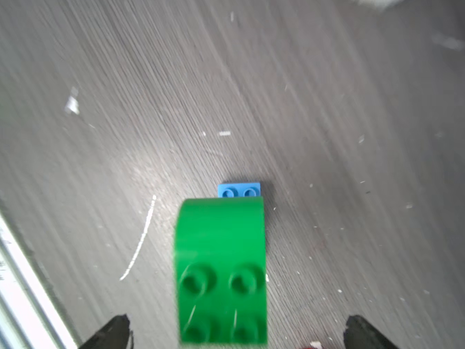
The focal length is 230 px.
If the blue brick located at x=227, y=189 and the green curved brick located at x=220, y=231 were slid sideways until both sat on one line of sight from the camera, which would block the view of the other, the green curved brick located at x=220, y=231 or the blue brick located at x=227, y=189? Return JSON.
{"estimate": "the green curved brick"}
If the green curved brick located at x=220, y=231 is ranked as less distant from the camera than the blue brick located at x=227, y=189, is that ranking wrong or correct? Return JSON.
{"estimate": "correct"}
